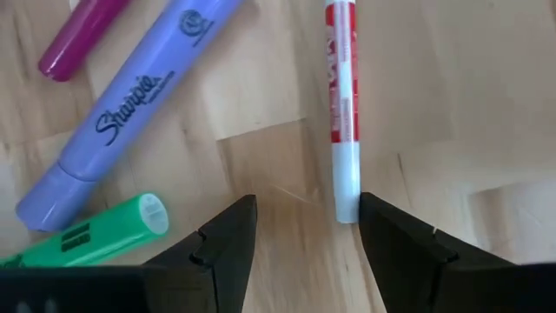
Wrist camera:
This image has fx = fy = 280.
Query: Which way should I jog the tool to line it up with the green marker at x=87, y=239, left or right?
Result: left
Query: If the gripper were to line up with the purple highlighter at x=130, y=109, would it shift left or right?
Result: left
